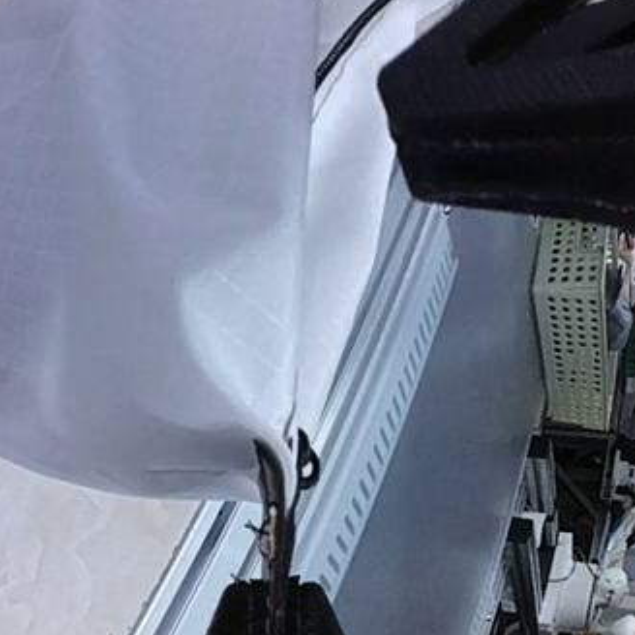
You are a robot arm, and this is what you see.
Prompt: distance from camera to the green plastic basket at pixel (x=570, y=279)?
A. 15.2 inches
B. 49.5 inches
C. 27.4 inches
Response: C.

